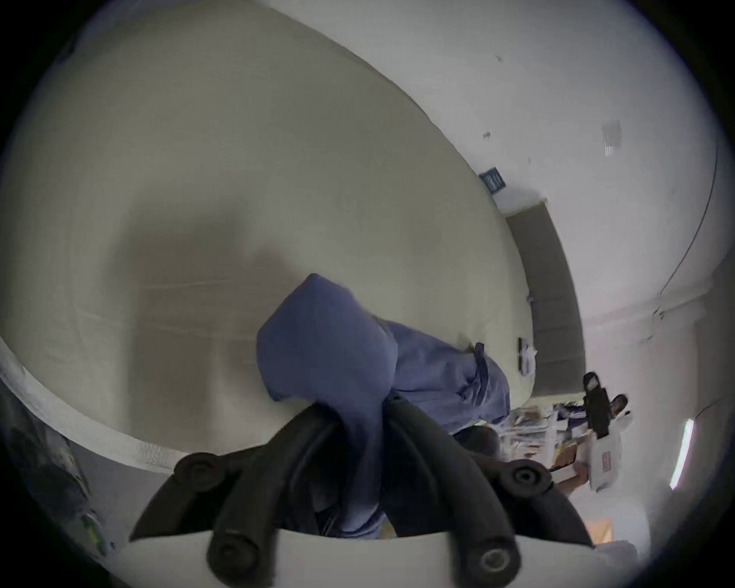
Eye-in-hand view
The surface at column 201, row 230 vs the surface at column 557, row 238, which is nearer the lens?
the surface at column 201, row 230
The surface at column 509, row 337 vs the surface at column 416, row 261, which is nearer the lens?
the surface at column 416, row 261
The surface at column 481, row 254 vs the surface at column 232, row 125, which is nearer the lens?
the surface at column 232, row 125
